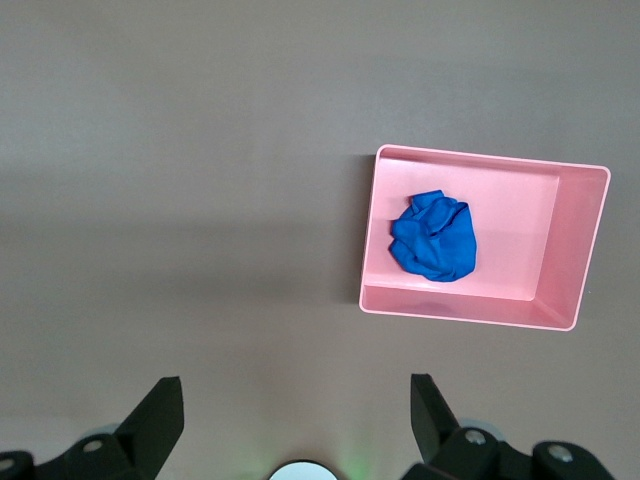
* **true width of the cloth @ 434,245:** 13.4 centimetres.
